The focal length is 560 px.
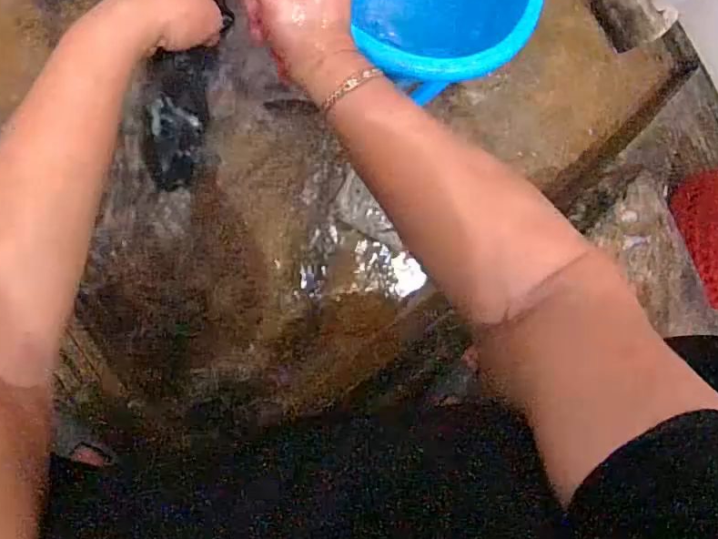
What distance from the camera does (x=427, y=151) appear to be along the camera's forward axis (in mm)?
324

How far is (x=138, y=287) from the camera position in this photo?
62.6cm

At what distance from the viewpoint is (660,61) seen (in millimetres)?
821

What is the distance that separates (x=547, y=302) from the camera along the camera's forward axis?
0.972 feet

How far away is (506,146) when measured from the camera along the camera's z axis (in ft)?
2.52

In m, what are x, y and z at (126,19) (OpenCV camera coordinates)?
(-0.127, -0.138, 0.269)

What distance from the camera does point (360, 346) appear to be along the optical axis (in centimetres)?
71.2

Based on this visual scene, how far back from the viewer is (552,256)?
307 mm

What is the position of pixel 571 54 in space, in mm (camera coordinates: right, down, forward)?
(335, -315, 769)

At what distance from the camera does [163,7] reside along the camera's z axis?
0.28 m

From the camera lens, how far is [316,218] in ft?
2.28

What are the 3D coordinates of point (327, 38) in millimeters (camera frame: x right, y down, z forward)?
(-18, -146, 334)
